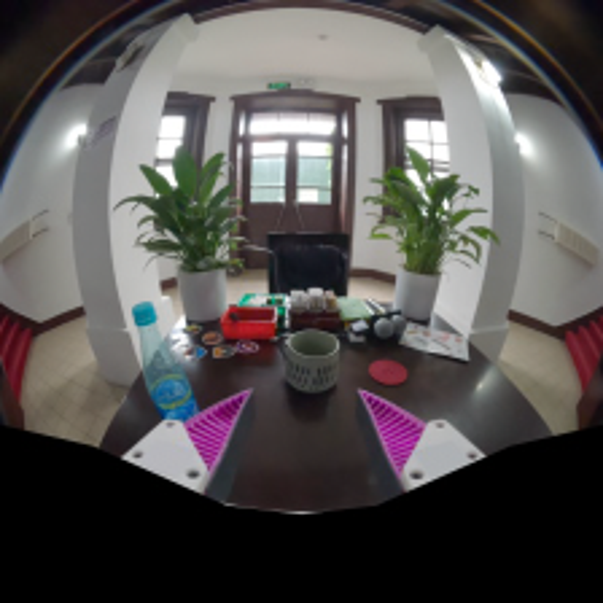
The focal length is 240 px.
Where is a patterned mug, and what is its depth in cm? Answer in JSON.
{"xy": [313, 359], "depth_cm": 38.8}
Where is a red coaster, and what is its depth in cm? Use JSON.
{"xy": [388, 372], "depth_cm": 47.5}
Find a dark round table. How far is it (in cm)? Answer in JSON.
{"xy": [302, 445], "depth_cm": 30.9}
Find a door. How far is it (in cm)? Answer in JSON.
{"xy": [292, 173], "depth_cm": 325.3}
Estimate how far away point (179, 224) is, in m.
0.527
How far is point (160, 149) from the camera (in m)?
2.158
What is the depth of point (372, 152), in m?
2.841
